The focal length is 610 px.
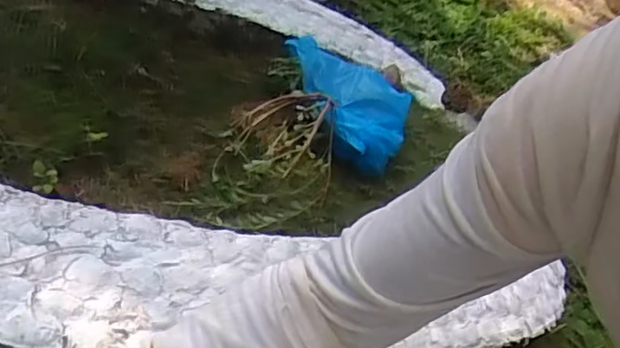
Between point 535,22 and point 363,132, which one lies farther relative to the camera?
point 535,22

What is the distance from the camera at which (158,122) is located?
967mm

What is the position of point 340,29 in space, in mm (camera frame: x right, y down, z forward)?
(59, -280, 1176)

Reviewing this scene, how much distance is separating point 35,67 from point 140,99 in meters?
0.167

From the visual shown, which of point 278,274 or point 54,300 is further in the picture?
point 54,300

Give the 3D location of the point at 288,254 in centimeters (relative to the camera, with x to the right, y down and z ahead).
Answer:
(-2.3, 8.8, 67.3)

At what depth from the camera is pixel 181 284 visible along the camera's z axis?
569mm

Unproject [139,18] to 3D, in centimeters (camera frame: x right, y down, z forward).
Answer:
(-26.8, -24.4, 95.9)

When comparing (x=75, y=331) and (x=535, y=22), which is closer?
(x=75, y=331)

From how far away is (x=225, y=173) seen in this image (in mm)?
948

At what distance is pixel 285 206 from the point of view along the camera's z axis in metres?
0.900

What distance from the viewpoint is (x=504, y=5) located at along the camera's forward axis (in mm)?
2044

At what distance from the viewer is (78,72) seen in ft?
2.890

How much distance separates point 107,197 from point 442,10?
4.559 ft

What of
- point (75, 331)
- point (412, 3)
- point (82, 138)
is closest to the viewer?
point (75, 331)

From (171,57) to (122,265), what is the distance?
1.717 ft

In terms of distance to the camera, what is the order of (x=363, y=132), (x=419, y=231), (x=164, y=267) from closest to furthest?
(x=419, y=231) → (x=164, y=267) → (x=363, y=132)

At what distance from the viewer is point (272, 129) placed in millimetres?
1009

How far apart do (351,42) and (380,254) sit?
2.809 feet

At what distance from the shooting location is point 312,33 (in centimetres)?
109.3

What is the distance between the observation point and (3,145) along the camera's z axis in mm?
752

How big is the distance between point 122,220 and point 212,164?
38.9 centimetres

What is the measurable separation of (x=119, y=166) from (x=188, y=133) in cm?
12.9
